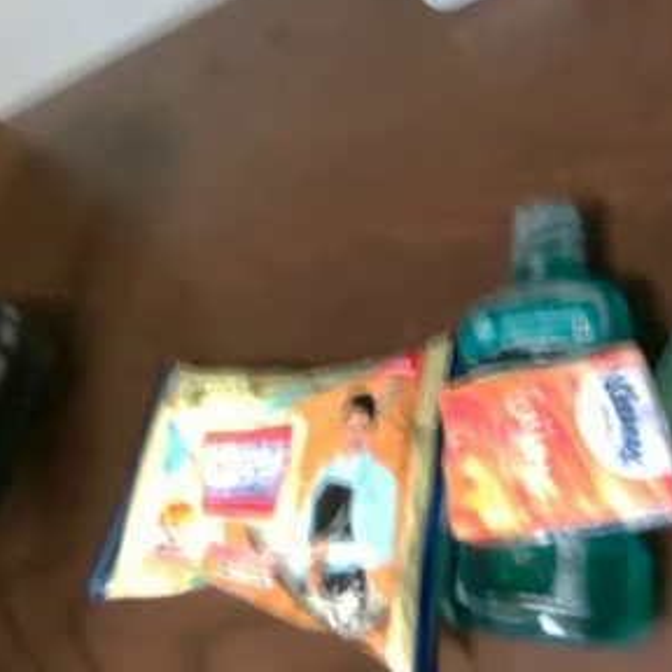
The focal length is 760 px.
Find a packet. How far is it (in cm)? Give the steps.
Location: (558, 453)
Opposite edges: (446, 477), (667, 429)
Span in the image = √((667 − 446)² + (477 − 429)²) = 226 px
Real span ≈ 7.3 cm
Distance from the camera = focal length × real span ÷ span in the image = 760 × 7.3 ÷ 226 = 24.5 cm
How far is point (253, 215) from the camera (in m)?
0.54
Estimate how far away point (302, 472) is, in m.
0.32
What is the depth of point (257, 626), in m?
0.36
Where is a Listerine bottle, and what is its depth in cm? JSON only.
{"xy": [558, 586], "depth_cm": 24.7}
